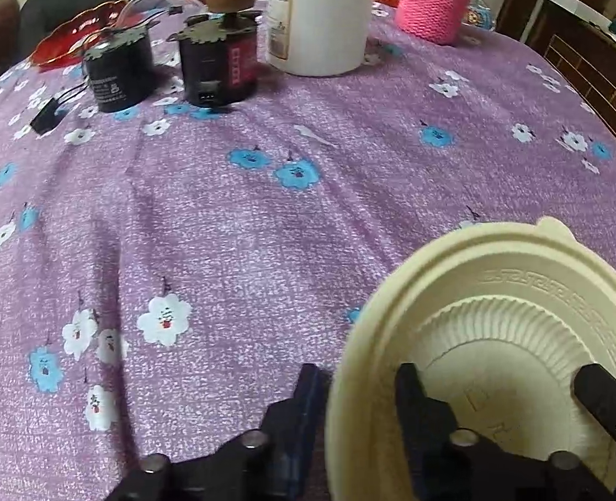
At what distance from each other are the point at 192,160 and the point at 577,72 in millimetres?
1132

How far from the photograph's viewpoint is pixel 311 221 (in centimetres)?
16.4

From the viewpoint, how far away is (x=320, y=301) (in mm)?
141

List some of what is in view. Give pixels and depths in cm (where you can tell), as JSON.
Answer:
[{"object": "tub", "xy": [323, 11], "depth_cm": 20.4}, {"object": "bowl", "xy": [519, 321], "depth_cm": 12.5}, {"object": "desk", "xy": [248, 243], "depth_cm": 15.6}, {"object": "dish", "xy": [66, 37]}]

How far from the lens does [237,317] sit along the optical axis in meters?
0.14

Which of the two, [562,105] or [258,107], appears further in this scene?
[562,105]

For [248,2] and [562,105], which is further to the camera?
[562,105]

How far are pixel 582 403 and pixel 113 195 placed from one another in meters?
0.26

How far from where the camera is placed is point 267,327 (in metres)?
0.14

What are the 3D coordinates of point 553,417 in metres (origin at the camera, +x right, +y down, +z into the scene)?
(0.107, 0.073, 0.107)

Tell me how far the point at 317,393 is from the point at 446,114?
22.5 cm

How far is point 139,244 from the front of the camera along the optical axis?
15.4 cm

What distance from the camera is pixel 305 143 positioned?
0.645 feet

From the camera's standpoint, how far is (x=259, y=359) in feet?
0.42

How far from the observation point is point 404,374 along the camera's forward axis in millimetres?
100

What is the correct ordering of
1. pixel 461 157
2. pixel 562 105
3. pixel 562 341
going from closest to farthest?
pixel 562 341
pixel 461 157
pixel 562 105

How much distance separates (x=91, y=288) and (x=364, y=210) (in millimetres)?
141

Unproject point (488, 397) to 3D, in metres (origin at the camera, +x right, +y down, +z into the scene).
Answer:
(0.074, 0.061, 0.117)
